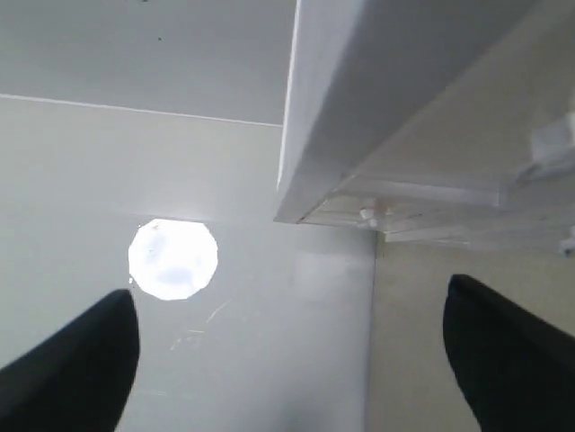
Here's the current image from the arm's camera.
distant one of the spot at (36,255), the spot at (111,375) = the spot at (36,255)
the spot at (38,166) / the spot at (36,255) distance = 14.6 cm
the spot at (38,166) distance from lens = 74.6 cm
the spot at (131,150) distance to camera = 77.4 cm
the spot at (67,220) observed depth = 73.9 cm
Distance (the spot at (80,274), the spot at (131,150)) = 22.3 cm
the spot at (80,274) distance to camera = 72.8 cm
